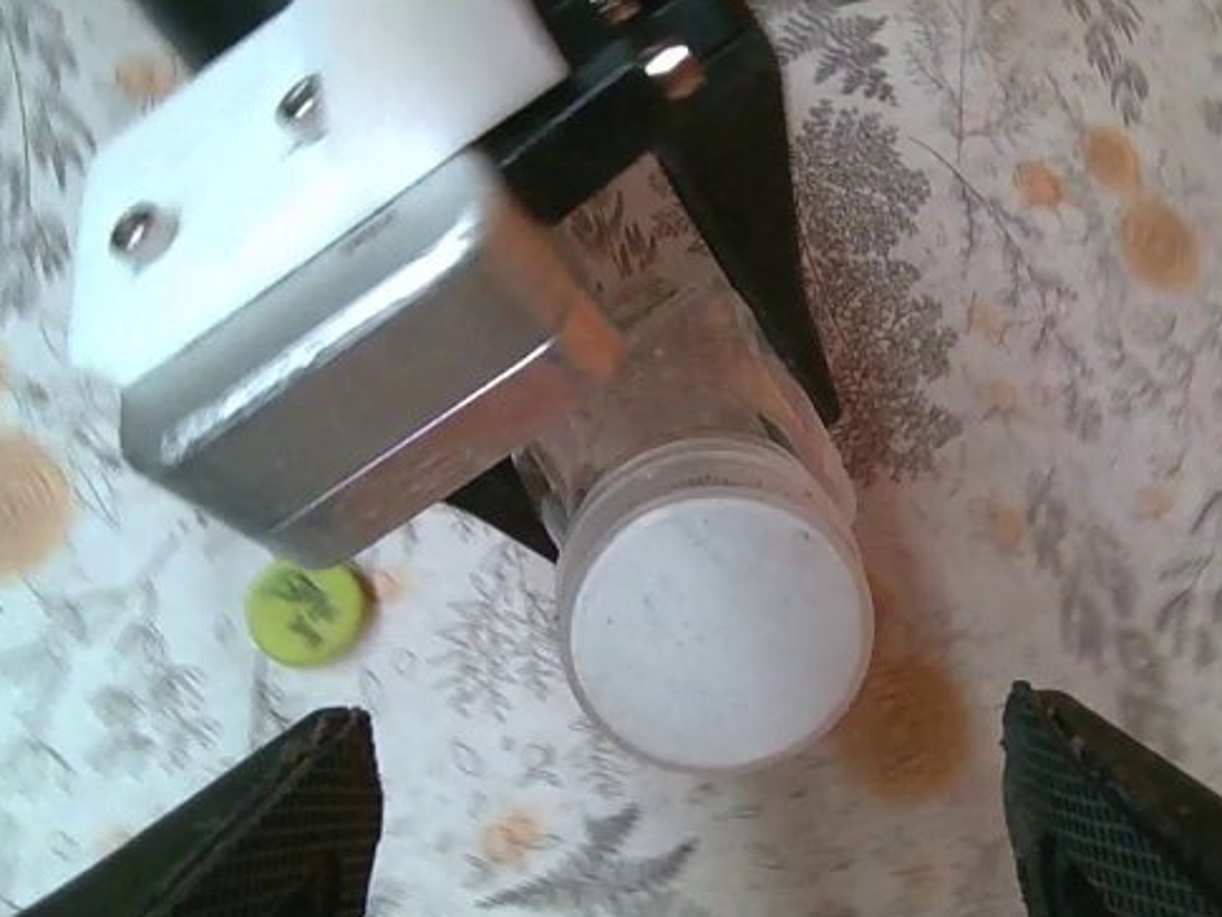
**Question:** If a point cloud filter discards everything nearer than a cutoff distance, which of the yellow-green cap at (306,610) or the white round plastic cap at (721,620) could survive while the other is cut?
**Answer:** the yellow-green cap

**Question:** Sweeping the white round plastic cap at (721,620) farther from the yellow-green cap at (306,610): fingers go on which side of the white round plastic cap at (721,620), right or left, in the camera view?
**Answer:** left

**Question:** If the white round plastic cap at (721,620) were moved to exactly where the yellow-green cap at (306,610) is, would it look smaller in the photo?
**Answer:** yes

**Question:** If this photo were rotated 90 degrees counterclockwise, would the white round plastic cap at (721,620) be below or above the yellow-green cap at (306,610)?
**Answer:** above

